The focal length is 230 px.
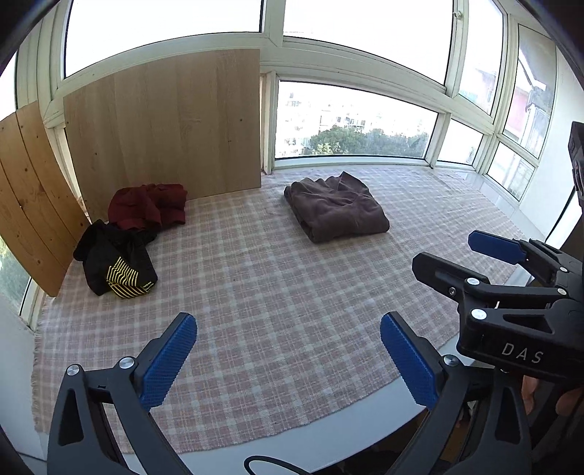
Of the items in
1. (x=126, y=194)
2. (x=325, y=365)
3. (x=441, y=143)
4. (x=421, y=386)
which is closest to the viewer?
(x=421, y=386)

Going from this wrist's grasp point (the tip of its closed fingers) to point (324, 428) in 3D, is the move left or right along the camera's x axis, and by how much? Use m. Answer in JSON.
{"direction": "right", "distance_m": 0.048}

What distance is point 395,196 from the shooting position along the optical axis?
67.3cm

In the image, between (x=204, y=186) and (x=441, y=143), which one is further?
(x=441, y=143)

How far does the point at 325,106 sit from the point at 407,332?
807mm

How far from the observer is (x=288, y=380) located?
282 mm

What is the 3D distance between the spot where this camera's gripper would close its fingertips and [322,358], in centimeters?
22.8

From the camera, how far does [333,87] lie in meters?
0.638

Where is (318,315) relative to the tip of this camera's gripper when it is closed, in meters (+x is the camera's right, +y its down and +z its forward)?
(0.049, 0.080, 0.233)

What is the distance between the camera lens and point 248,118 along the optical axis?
49.9 centimetres

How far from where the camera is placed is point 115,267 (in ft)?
1.103

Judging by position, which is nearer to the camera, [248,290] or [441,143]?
[248,290]

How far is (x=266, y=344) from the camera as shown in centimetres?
32.1

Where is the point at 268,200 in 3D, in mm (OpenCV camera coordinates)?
(-57, -123, 593)

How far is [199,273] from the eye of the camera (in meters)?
0.404

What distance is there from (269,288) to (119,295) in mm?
302

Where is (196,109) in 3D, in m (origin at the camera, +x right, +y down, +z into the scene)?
(-0.217, -0.323, 0.425)

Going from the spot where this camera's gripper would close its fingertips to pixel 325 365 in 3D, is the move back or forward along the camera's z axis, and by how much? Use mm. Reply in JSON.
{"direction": "forward", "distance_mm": 169}

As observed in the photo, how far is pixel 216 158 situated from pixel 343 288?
0.452 metres

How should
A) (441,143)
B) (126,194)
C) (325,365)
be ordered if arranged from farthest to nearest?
(441,143) > (126,194) > (325,365)

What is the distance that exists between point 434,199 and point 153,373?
0.897 m

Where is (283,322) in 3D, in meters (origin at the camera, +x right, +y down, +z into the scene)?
(-0.010, 0.123, 0.351)

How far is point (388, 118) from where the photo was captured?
30.75 inches

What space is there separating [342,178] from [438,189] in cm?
48.9

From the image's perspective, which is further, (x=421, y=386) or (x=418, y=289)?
(x=418, y=289)

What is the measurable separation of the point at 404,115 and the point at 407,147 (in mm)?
177

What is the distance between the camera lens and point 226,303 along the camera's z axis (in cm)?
36.7
